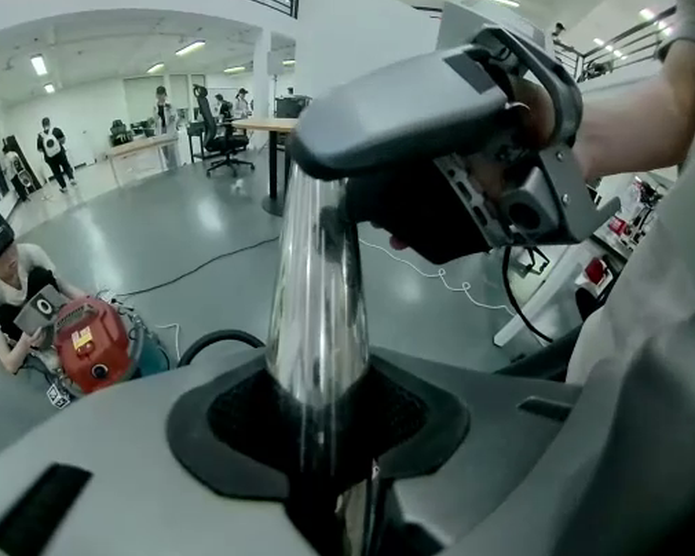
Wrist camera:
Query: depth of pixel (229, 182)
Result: Estimated at 202.9 cm.
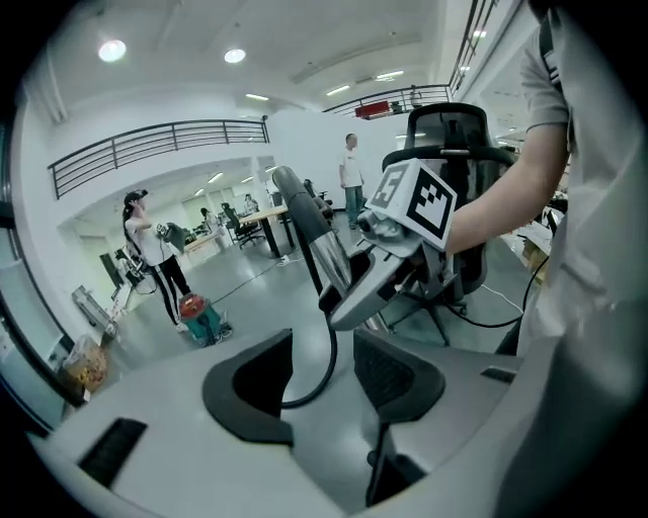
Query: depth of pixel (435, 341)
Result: Estimated at 82.2 cm.
